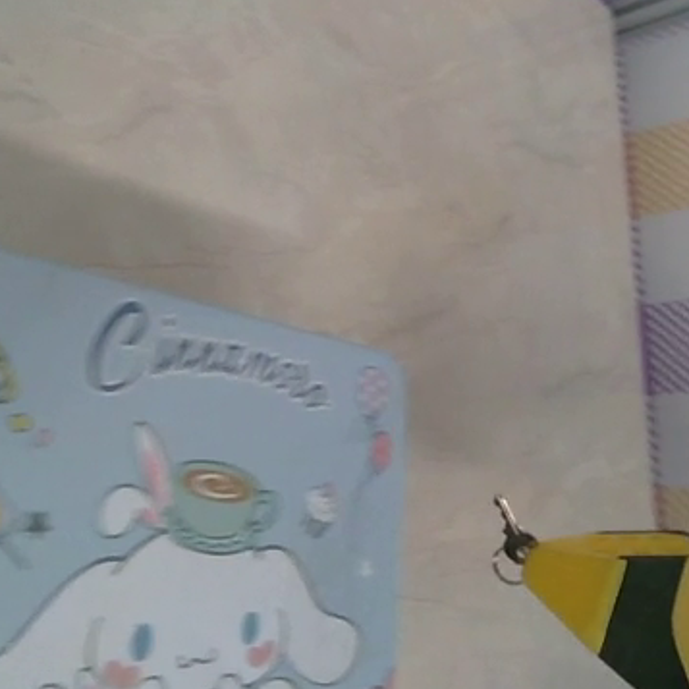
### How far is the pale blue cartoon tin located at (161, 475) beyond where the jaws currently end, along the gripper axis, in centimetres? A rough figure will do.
approximately 8 cm

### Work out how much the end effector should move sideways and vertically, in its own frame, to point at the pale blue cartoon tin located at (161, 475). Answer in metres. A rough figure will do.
left 0.04 m / down 0.05 m

